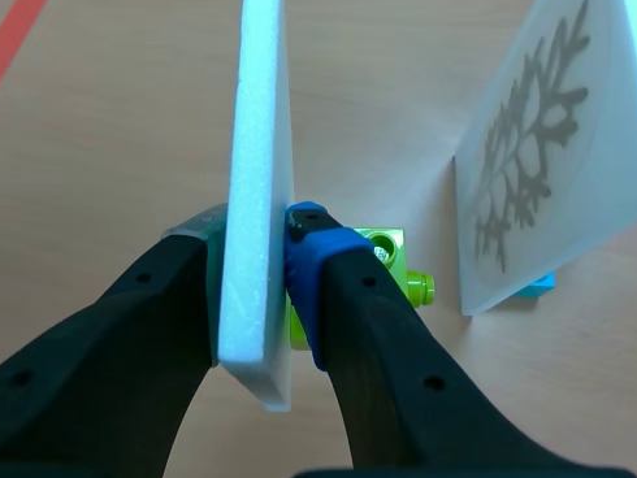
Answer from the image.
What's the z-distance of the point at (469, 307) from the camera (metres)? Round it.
0.23 m
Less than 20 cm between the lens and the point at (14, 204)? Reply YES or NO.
NO
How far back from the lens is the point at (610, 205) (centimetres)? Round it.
12 cm
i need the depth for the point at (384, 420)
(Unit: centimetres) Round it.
7 cm
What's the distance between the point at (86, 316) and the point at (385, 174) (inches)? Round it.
8 in
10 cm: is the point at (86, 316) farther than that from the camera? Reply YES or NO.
NO
